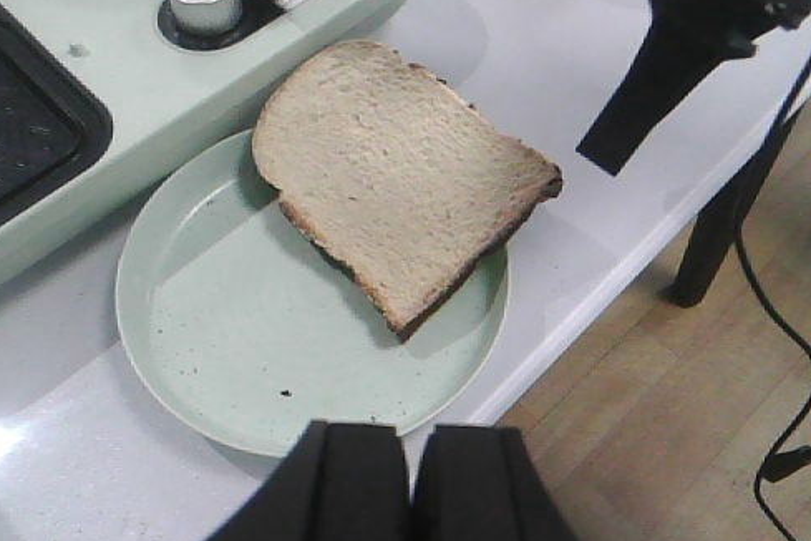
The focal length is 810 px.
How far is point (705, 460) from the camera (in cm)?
116.5
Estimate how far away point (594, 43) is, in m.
0.487
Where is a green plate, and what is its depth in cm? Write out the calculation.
Pixel: (246, 334)
Opposite edges: (128, 240), (459, 391)
Apparent span = √((459 − 128)² + (391 − 240)²) = 364 px
Physical span ≈ 17.4 cm
Depth = focal length × physical span ÷ apparent span = 810 × 17.4 ÷ 364 = 38.7 cm
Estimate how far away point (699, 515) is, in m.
1.128
